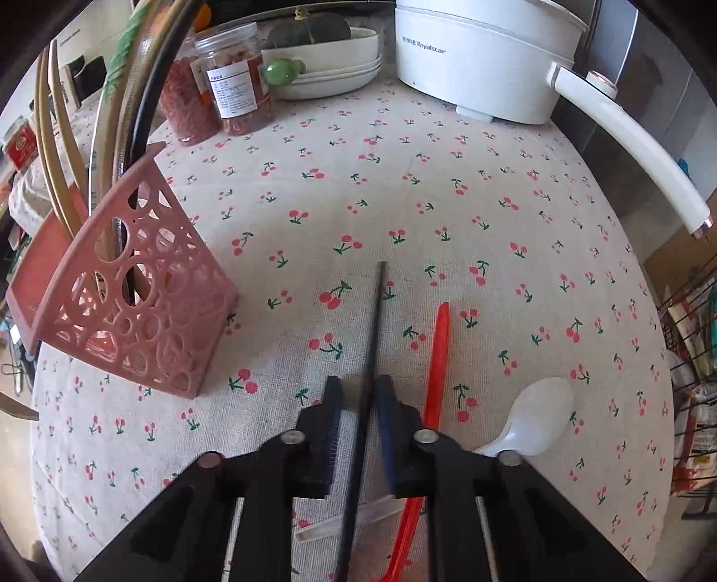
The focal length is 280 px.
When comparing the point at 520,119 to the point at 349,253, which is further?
the point at 520,119

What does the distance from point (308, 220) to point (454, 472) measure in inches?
6.25

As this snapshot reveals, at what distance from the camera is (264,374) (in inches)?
5.08

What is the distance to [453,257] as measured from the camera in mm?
157

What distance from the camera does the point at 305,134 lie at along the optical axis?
0.211 m

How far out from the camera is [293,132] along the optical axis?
0.698 ft

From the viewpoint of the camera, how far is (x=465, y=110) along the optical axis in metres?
0.226

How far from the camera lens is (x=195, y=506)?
47 mm

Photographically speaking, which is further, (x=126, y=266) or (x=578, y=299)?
(x=578, y=299)

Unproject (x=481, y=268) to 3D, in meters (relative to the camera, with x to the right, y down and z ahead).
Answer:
(0.073, -0.028, 0.154)

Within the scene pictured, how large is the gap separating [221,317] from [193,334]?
22mm

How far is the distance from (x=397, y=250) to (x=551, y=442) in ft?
0.460

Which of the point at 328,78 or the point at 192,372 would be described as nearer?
the point at 192,372

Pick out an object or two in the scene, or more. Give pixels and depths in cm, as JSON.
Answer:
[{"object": "pink holder", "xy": [130, 305], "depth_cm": 7.5}, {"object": "black chopstick", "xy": [374, 336], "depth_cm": 13.7}, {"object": "table", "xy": [403, 157], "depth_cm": 19.5}, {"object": "white plastic spoon", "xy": [538, 417], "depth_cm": 10.7}, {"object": "red spoon", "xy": [437, 358], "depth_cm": 13.0}]

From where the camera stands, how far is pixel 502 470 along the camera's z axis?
0.202 feet

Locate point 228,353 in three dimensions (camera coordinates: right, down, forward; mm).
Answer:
(-70, 20, 134)

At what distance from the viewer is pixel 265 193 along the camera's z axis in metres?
0.180

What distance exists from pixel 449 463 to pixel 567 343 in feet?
0.404
